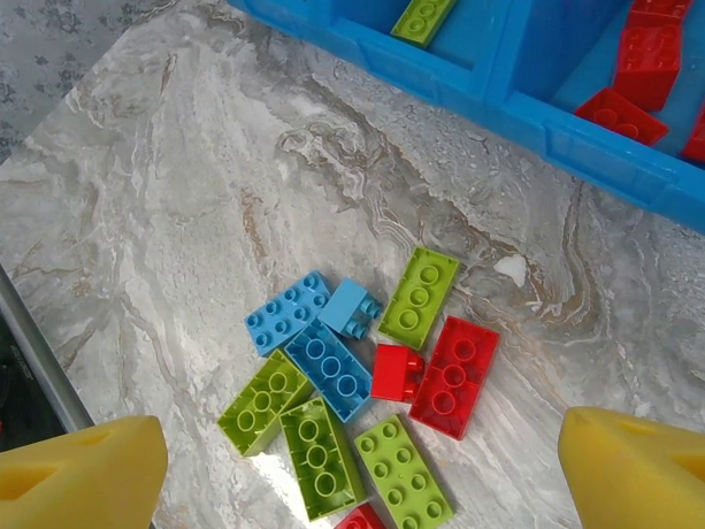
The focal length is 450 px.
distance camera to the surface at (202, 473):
12.3 in
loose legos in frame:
true
